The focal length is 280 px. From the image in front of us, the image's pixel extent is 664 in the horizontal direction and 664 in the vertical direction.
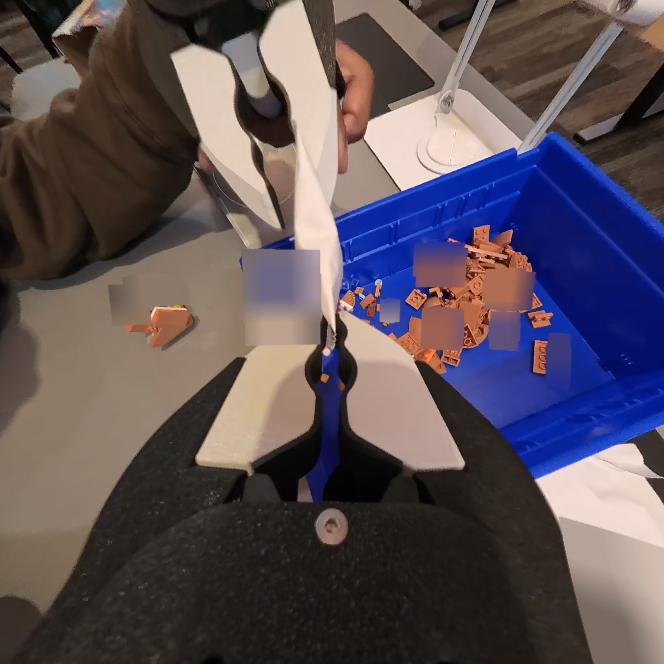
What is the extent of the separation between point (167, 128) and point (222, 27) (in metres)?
0.12

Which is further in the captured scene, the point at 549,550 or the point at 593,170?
the point at 593,170

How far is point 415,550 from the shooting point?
0.05m

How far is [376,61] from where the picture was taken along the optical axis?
18.03 inches

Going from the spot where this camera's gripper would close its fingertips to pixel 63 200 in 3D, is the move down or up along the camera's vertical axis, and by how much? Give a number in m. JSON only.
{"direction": "up", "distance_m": 0.115}

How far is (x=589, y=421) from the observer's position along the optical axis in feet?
0.59

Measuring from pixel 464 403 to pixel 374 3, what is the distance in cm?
77.2

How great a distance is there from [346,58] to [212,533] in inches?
9.27

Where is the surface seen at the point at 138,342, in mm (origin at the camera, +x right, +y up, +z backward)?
(-227, -13, -326)

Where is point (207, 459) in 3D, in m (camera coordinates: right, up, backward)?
(-0.029, -0.029, -0.064)

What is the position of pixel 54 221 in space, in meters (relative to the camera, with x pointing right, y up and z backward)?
(-0.288, 0.114, -0.289)

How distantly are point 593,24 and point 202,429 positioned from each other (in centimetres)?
297.0

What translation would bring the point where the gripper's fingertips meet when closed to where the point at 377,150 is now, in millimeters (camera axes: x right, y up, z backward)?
(63, 240, -237)

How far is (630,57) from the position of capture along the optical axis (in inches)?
61.17

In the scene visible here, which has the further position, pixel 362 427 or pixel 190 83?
pixel 190 83

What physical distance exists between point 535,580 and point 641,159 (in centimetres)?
208.2

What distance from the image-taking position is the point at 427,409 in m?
0.08

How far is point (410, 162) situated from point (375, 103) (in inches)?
5.43

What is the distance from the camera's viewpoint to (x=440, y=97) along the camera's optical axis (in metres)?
0.37

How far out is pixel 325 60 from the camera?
0.13 m

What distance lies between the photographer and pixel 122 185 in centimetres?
25.7

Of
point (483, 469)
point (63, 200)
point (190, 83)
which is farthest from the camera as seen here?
point (63, 200)

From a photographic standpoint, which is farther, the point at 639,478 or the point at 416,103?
the point at 416,103

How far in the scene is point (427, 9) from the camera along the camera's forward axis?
193.2 centimetres

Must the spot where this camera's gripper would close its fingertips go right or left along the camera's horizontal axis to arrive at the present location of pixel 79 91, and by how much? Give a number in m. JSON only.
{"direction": "left", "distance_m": 0.200}

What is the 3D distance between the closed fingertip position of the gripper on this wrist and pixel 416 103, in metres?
0.43

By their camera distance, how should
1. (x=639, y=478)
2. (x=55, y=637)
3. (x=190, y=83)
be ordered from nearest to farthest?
(x=55, y=637) < (x=190, y=83) < (x=639, y=478)
